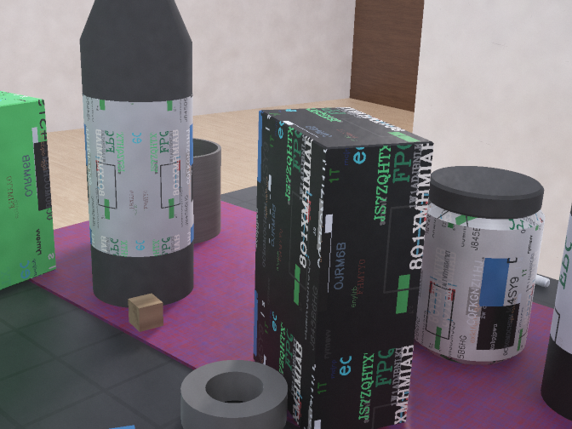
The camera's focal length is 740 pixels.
Query: How far is the box near 339,262 to the cube near 145,312? (Unit: cm)
Result: I'd say 19.0 centimetres.
Query: What's the 3D distance the point at 422,351 to the point at 225,260? (Unit: cm)
Result: It's about 20.7 centimetres.
Query: What's the spatial distance between the point at 394,238 and the point at 560,205? (Unit: cm)
Result: Around 66.1 centimetres.
